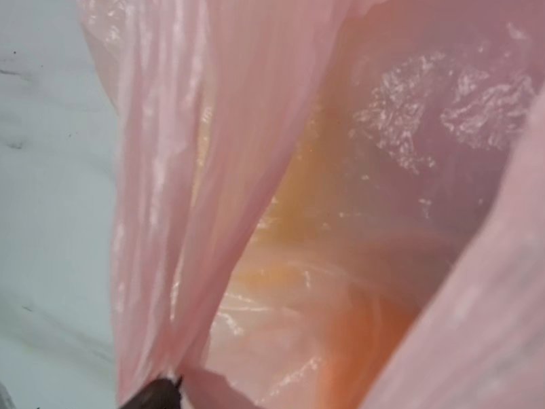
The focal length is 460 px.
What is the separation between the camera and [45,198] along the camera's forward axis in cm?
33.4

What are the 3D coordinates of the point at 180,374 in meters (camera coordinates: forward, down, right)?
(0.114, 0.034, -0.018)

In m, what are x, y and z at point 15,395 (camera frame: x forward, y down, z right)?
(0.330, 0.100, -0.140)

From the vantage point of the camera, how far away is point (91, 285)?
302mm

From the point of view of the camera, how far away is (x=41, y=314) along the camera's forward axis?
0.33m

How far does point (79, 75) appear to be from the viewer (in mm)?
327

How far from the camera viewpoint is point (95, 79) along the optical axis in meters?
0.32

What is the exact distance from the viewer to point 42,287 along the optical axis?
1.072ft

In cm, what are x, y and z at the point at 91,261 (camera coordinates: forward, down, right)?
(30.5, 2.8, -9.7)

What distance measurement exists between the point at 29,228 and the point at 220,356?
168 mm

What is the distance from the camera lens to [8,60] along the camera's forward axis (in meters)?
0.37

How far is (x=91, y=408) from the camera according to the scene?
0.29 metres

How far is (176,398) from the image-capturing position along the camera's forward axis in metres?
0.10

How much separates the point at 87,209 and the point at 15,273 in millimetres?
67
